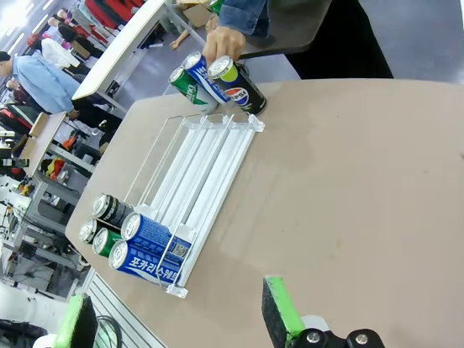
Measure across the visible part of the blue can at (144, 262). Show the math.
Physical size ~ 4.8 cm
Edges: (139, 276), (150, 251)
Size in the image = sqrt((150 - 139)**2 + (276 - 251)**2) = 27 px
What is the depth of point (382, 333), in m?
0.311
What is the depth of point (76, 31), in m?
3.958
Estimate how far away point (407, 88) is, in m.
0.405
